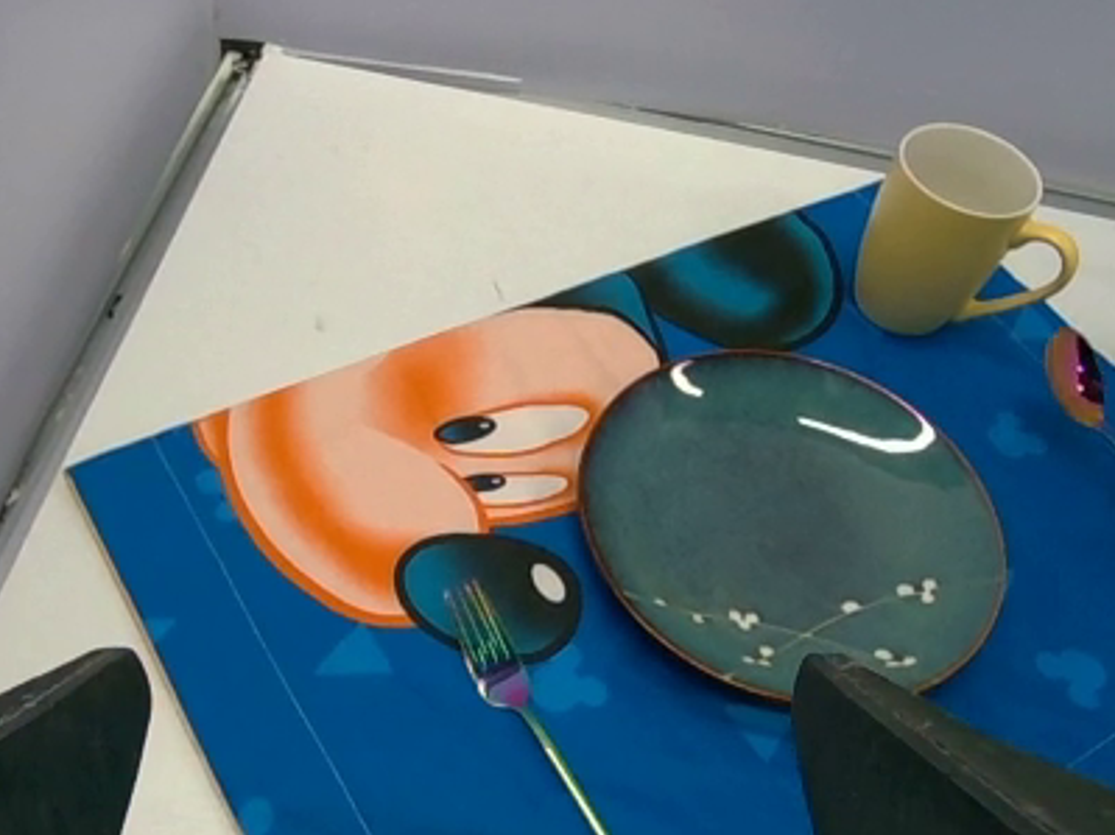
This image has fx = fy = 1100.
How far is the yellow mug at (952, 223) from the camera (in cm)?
63.2
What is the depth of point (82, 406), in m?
0.56
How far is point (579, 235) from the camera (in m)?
0.67
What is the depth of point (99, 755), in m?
0.13
